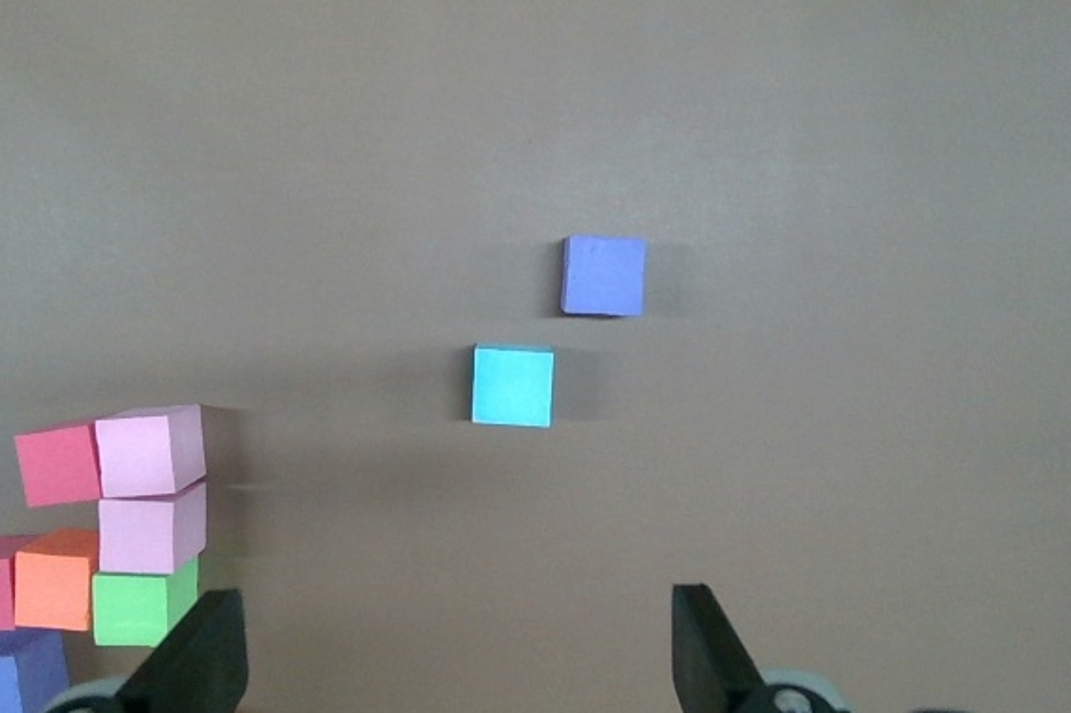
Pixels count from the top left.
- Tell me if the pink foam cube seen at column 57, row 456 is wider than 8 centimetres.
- no
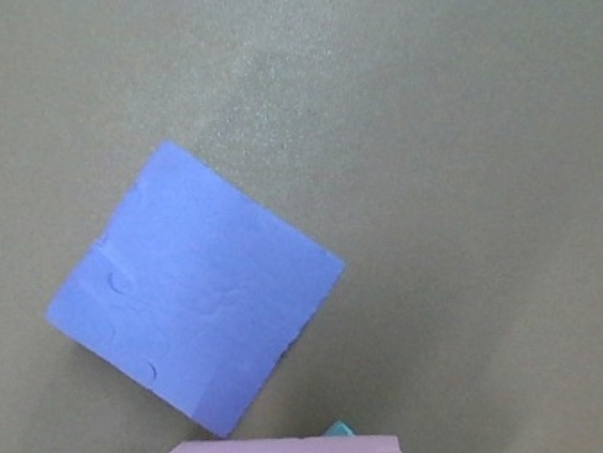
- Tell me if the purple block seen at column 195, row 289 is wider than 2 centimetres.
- yes
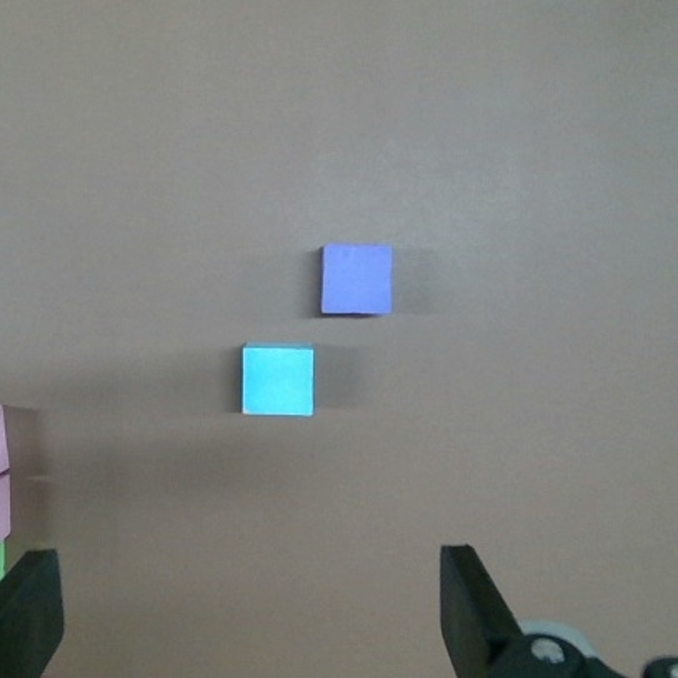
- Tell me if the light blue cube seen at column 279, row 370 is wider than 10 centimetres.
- no
